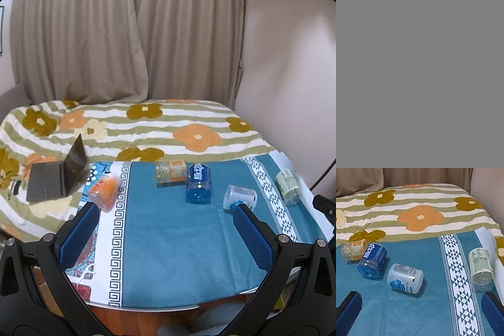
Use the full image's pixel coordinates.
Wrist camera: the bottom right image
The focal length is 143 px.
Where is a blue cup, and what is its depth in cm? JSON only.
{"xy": [371, 260], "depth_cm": 36.2}
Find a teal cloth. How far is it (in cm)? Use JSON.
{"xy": [408, 327], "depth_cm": 29.9}
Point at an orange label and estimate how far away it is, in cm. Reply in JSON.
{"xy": [359, 246], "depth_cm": 40.5}
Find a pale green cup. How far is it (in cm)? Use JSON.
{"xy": [481, 270], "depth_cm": 32.9}
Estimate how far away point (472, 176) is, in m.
1.25
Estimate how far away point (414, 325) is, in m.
0.30
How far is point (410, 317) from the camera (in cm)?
31.4
